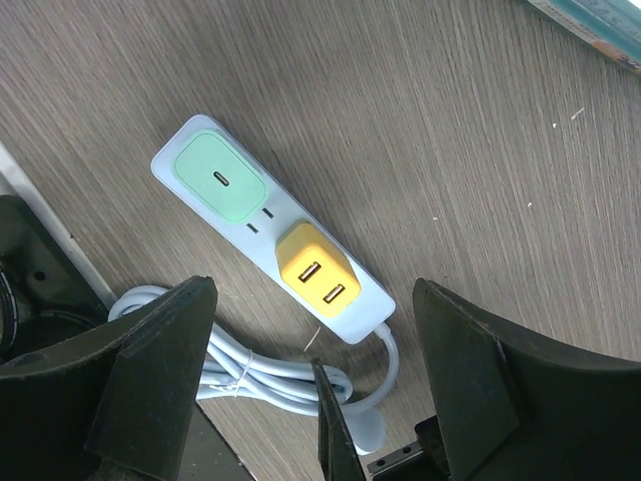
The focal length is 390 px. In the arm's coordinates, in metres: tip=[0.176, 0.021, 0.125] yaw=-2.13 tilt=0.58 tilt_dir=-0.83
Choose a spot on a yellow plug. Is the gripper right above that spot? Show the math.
Yellow plug: at (312, 266)
Going straight down, the gripper lands at: (296, 250)
Error right in the picture ≈ 0.008 m
Error up in the picture ≈ -0.008 m
Picture right, in the arm's axes = (cos(yaw), sin(yaw)) = (cos(-2.13), sin(-2.13)) = (-0.531, -0.848)
Picture up, in the arm's axes = (-sin(yaw), cos(yaw)) = (0.848, -0.531)
Move = error right × picture right + error up × picture up = 0.008 × (-0.531, -0.848) + (-0.008) × (0.848, -0.531) = (-0.011, -0.003) m
Target = tip + move = (0.176, 0.021) + (-0.011, -0.003) = (0.165, 0.018) m
Distance to move = √((-0.011)² + (-0.003)²) = 0.011 m
Lined up (within 0.02 m)? 0.011 < 0.02, so yes
